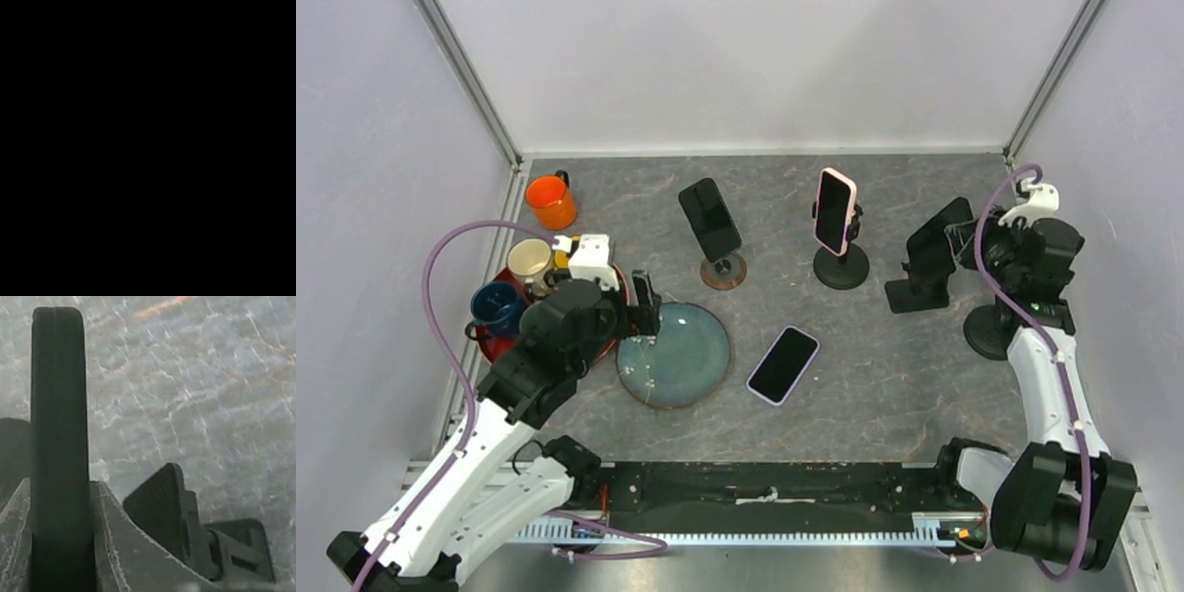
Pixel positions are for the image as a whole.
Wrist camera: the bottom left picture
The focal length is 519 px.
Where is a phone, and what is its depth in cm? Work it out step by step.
Position in the image: (60, 401)
Edges: (32, 469), (87, 469)
Apparent span = 87 - 32 = 55 px
Real span ≈ 1.2 cm
Distance from the camera = focal length × real span / apparent span = 519 × 1.2 / 55 = 11.3 cm
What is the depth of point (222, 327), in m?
0.394
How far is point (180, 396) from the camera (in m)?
0.384
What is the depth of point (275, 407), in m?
0.355
